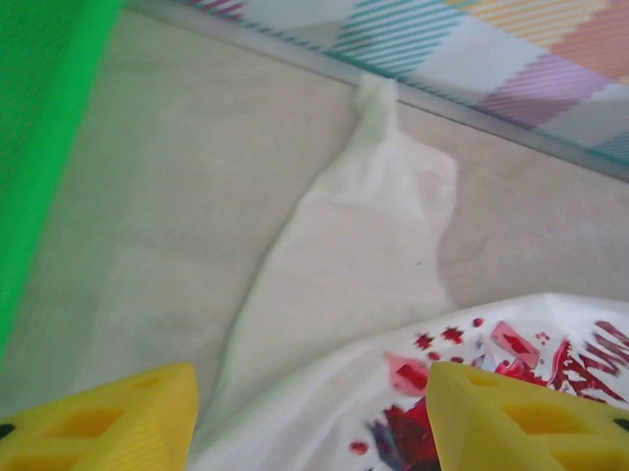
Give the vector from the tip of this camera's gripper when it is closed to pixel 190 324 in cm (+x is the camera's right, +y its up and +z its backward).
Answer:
(-8.3, -2.5, -17.3)

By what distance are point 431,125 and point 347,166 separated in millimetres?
110

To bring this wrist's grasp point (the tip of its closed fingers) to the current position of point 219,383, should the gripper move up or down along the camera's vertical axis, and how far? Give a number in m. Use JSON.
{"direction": "down", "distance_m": 0.065}

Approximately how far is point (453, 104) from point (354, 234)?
0.203 meters

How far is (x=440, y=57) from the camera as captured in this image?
36.5 centimetres

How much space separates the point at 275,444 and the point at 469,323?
19.1cm

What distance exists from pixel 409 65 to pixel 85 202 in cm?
31.4

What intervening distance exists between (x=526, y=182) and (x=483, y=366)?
0.203 m

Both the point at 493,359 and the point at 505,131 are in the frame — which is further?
the point at 505,131

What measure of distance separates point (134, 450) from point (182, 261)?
221 millimetres

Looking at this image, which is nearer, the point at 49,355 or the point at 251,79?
the point at 49,355

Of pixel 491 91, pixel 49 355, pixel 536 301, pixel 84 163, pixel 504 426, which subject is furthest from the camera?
pixel 491 91

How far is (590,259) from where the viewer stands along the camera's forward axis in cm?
41.4

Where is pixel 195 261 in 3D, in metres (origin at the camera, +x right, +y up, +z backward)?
(-0.081, -0.018, -0.276)

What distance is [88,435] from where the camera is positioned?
72 millimetres

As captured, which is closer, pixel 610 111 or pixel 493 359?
pixel 493 359

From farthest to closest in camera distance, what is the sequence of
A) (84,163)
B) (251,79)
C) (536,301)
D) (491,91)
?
(491,91), (536,301), (251,79), (84,163)

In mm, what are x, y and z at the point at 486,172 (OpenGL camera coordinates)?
(180, 66, -390)

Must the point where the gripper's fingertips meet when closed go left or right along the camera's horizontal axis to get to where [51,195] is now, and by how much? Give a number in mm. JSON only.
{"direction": "left", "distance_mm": 118}

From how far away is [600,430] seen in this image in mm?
60

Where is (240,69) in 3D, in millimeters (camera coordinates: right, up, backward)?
(-57, 141, -323)

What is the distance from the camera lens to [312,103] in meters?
0.338

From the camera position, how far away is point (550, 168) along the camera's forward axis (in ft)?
1.391

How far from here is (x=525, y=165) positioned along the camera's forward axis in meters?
0.412

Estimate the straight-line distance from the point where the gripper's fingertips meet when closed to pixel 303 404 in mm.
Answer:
206

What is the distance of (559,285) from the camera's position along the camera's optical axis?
1.280 feet

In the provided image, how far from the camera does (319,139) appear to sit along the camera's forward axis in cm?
33.3
